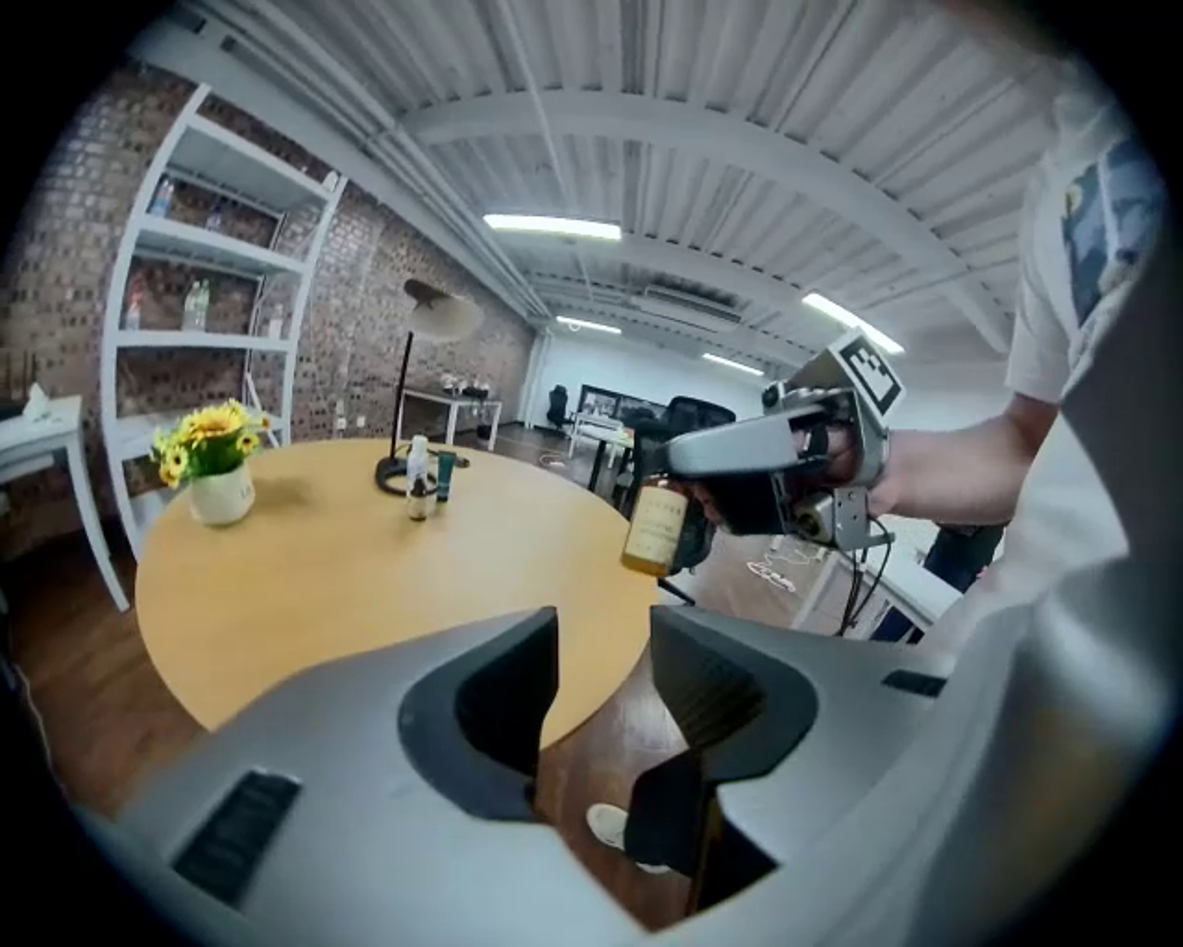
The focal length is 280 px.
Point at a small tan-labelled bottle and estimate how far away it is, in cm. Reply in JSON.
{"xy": [658, 515], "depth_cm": 14.8}
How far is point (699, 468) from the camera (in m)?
0.146
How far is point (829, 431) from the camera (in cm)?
14.3
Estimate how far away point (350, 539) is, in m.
0.345
